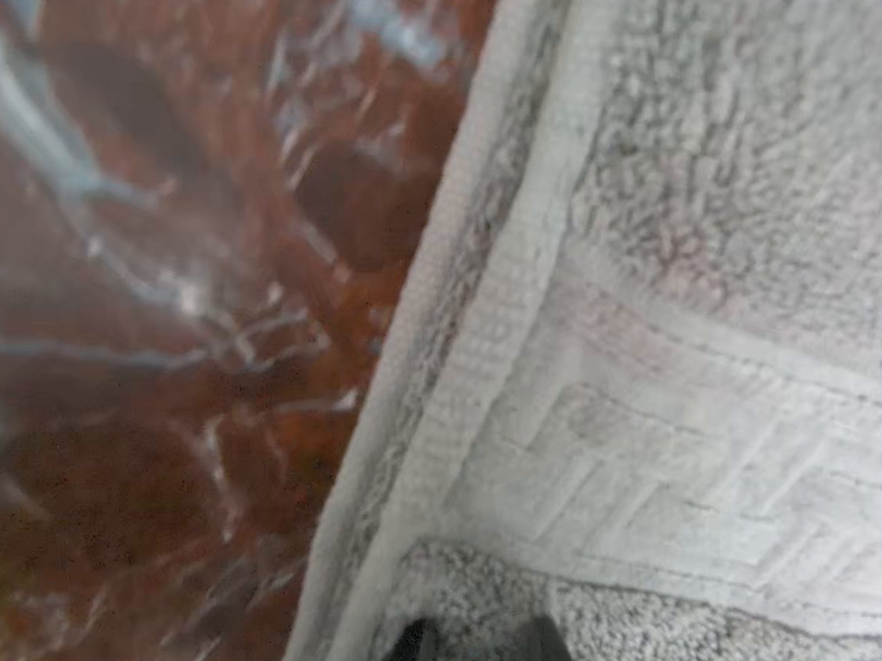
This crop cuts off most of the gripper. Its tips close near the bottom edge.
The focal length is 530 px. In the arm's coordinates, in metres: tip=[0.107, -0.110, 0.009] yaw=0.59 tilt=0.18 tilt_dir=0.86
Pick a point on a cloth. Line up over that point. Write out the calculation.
Cloth: at (797, 407)
Going straight down, the gripper lands at: (471, 639)
Offset right in the image ≈ 0.054 m
Offset up in the image ≈ 0.042 m
Image right, in the arm's axes = (cos(yaw), sin(yaw)) = (cos(0.59), sin(0.59)) = (0.831, 0.556)
Image up, in the arm's axes = (-sin(yaw), cos(yaw)) = (-0.556, 0.831)
Move = offset right × image right + offset up × image up = 0.054 × (0.831, 0.556) + 0.042 × (-0.556, 0.831) = (0.022, 0.065) m
Target = tip + move = (0.107, -0.110) + (0.022, 0.065) = (0.129, -0.045) m
Length of the move = √(0.022² + 0.065²) = 0.069 m
Lined up before moving (within 0.02 m)? 0.069 ≥ 0.02, so no
